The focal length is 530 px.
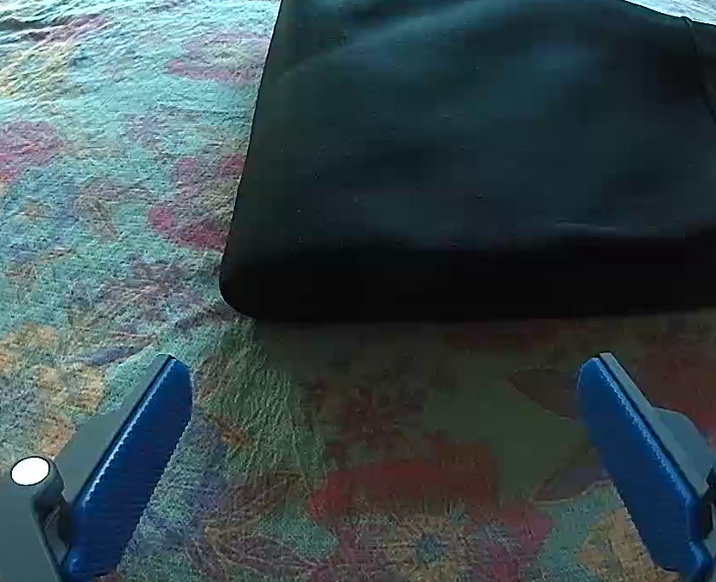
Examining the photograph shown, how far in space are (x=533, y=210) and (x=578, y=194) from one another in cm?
2.3

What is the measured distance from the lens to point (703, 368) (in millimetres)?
198

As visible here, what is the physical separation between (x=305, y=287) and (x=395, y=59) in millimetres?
114

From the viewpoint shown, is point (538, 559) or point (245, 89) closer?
point (538, 559)

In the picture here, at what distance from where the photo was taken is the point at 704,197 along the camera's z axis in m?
0.195

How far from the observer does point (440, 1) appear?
0.254 metres

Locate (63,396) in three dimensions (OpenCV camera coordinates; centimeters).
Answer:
(-10.8, 4.2, 17.1)

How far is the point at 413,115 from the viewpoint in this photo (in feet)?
0.657

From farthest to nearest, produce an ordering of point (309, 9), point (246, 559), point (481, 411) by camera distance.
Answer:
point (309, 9) → point (481, 411) → point (246, 559)

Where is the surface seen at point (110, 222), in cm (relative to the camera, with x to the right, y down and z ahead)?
(-11.4, -2.8, 22.2)

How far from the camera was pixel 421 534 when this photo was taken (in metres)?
0.156

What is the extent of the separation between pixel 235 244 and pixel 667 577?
0.640 feet

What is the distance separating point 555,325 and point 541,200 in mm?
55

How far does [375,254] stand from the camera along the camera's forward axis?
17.1 centimetres

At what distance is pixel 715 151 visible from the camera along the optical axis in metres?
0.216

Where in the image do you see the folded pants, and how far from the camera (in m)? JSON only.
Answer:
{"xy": [504, 141], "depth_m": 0.199}

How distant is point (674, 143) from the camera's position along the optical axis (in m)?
0.214

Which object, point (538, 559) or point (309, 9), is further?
point (309, 9)
